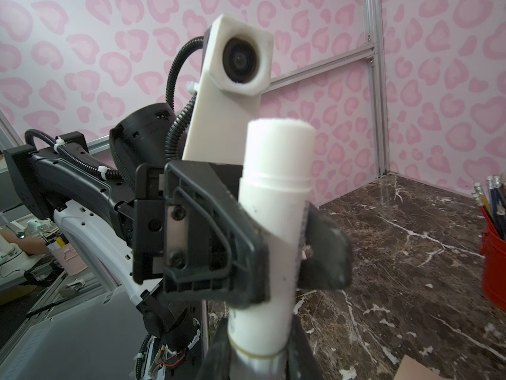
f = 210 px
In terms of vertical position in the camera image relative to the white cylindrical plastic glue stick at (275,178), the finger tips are further down.
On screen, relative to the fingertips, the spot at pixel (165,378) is lower.
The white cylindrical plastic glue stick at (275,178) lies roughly 6.2 centimeters from the fingertips.
